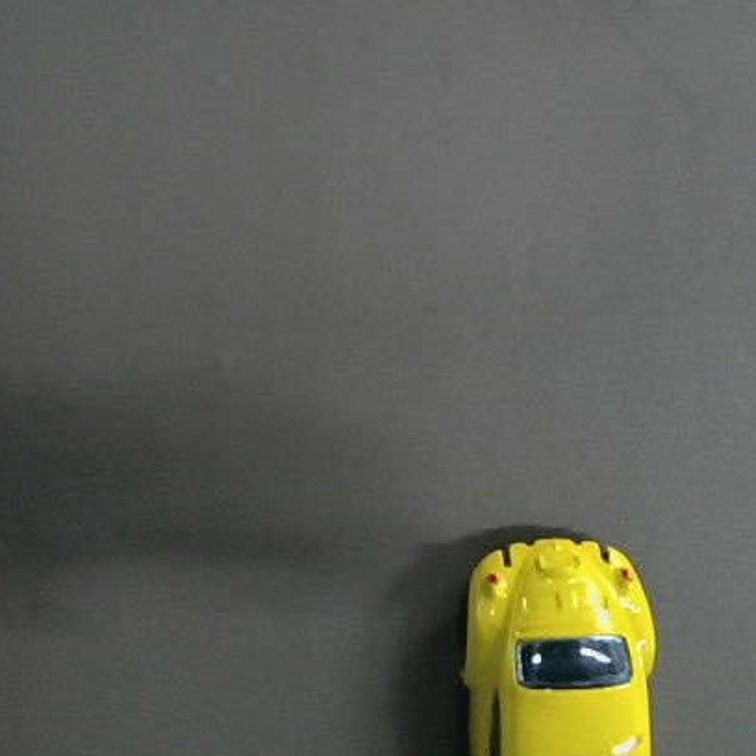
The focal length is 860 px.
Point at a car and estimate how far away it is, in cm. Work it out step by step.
Pixel: (560, 662)
Edges: (467, 686), (647, 690)
Size in the image = √((647 - 467)² + (690 - 686)²) = 180 px
Actual size ≈ 4.3 cm
Depth = focal length × actual size / size in the image = 860 × 4.3 / 180 = 20.5 cm
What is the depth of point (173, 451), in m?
0.212
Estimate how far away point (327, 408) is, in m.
0.214
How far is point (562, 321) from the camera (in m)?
0.217
